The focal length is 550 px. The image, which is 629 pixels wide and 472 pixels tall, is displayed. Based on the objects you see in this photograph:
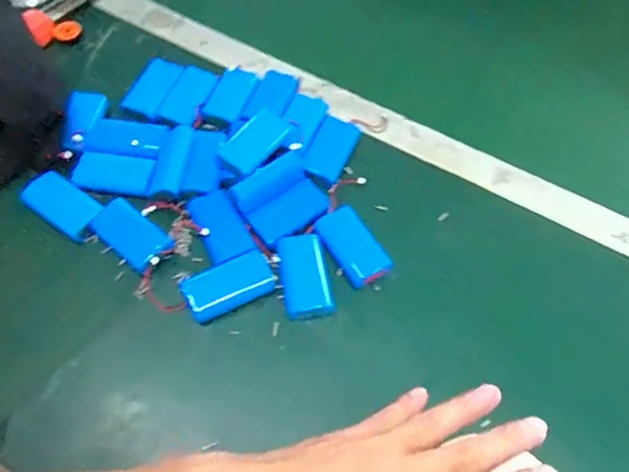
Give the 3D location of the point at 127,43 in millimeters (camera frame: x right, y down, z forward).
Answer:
(-199, -204, 585)

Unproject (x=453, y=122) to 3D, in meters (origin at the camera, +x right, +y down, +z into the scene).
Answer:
(0.231, -0.189, 0.917)

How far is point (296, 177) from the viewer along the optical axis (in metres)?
0.484

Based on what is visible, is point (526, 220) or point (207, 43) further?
point (207, 43)

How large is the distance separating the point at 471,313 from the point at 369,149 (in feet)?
0.573

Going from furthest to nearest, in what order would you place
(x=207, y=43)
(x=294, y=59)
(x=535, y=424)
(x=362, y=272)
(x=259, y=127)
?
(x=294, y=59), (x=207, y=43), (x=259, y=127), (x=362, y=272), (x=535, y=424)

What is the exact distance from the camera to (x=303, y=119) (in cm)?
52.0

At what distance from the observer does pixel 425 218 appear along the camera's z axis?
1.594ft

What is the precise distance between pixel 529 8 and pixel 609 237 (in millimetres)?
476

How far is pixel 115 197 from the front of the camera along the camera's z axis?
46.8 cm

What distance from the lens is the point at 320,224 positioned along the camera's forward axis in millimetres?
469

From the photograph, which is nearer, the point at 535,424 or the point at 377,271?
the point at 535,424

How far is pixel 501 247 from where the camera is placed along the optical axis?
475 millimetres

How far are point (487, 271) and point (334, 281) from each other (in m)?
0.133

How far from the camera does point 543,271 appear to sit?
0.467 m

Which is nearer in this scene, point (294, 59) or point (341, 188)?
point (341, 188)

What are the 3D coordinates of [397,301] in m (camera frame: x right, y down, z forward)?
(0.068, 0.054, 0.452)

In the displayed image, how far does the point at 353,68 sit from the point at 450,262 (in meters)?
0.578

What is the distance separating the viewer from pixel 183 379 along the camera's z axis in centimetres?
44.1

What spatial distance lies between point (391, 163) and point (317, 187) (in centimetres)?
7.5

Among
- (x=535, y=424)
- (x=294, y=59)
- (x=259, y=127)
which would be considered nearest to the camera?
(x=535, y=424)

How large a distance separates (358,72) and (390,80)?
5.8 cm

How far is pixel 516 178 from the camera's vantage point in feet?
1.669
